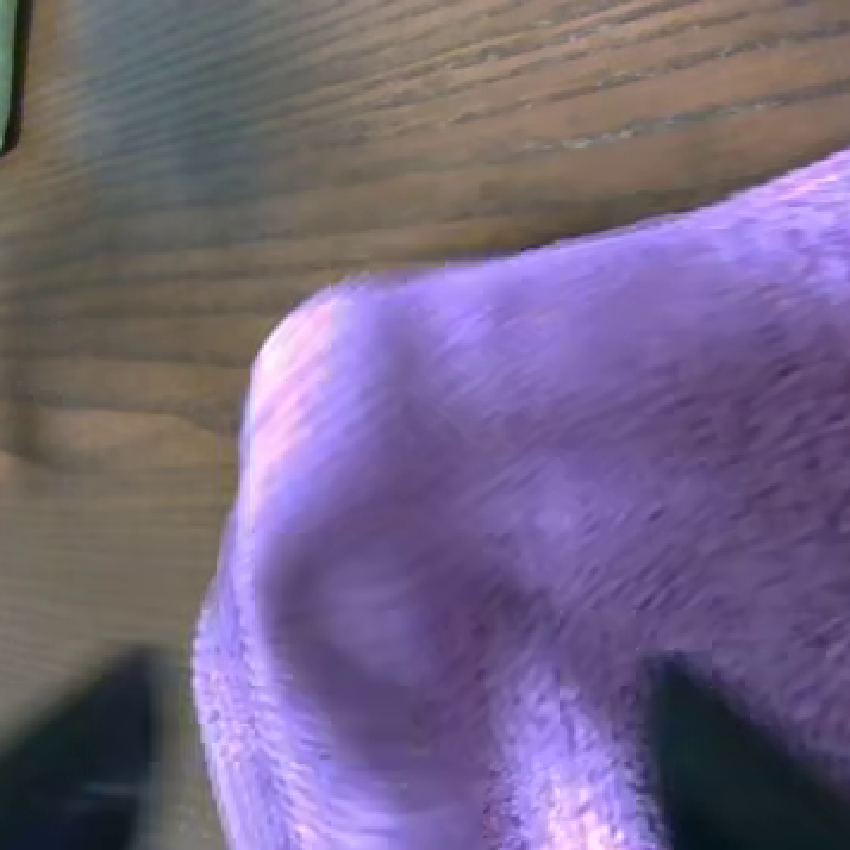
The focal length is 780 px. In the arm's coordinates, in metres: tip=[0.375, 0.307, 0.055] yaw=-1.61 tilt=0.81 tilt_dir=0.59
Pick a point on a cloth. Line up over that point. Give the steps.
Cloth: at (717, 429)
Going straight down, the gripper lands at: (566, 665)
Gap right in the image: about 0.029 m
Gap up in the image: about 0.042 m
Image right, in the arm's axes = (cos(yaw), sin(yaw)) = (cos(-1.61), sin(-1.61)) = (-0.039, -0.999)
Image up, in the arm's axes = (-sin(yaw), cos(yaw)) = (0.999, -0.039)
Move = gap right * image right + gap up * image up = 0.029 * (-0.039, -0.999) + 0.042 * (0.999, -0.039) = (0.041, -0.031) m
New position = tip + move = (0.375, 0.307) + (0.041, -0.031) = (0.416, 0.276) m
Length of the move = sqrt(0.041^2 + (-0.031)^2) = 0.051 m
Lined up before moving (within 0.02 m)? 0.051 >= 0.02, so no
